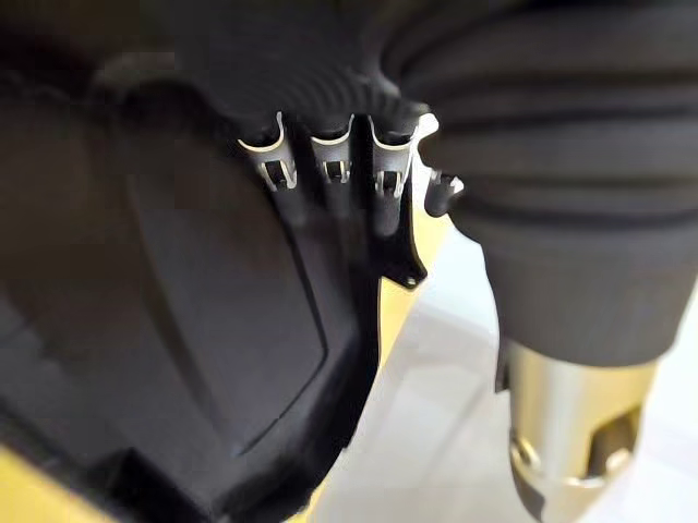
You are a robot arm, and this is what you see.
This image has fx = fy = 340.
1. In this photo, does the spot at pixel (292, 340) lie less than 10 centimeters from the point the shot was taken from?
no
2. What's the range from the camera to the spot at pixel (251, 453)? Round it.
17 centimeters
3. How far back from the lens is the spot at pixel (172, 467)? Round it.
14 centimeters
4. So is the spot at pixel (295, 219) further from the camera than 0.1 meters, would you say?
yes
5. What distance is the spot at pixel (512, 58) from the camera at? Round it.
5 centimeters
